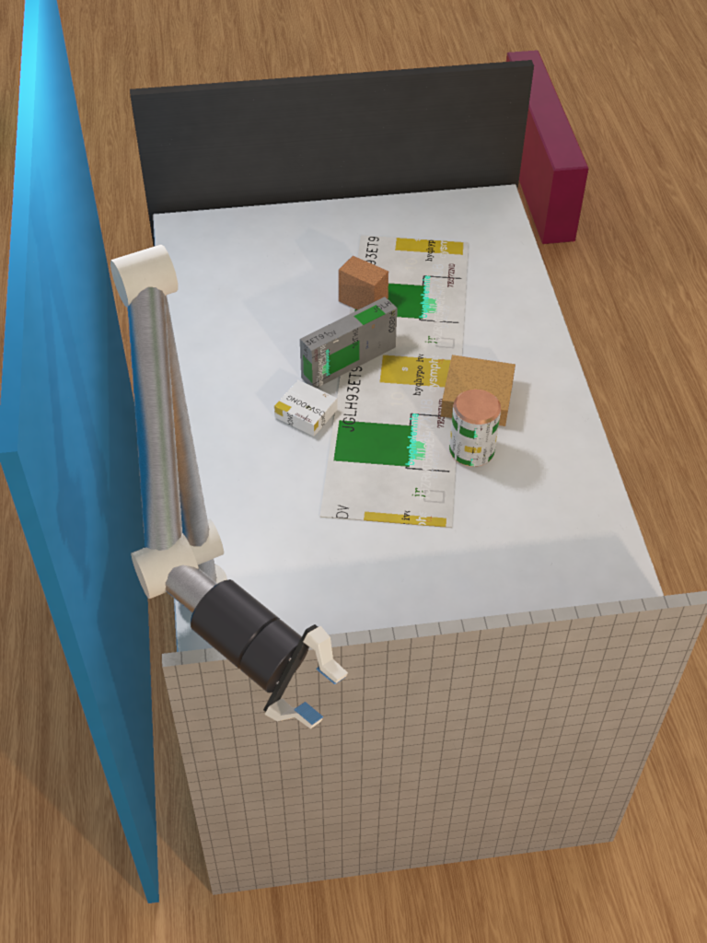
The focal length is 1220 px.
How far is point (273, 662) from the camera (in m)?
1.277
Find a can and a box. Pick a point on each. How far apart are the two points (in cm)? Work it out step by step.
Can: pixel (474, 427), depth ≈ 189.3 cm
Box: pixel (361, 283), depth ≈ 214.8 cm
Difference in the image plane ≈ 31.5 cm
Depth difference = 214.8 − 189.3 = 25.5 cm
Distance = √(difference in the image plane² + depth difference²) = √(31.5² + 25.5²) = 40.5 cm
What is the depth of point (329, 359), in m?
2.047
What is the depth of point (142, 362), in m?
1.363
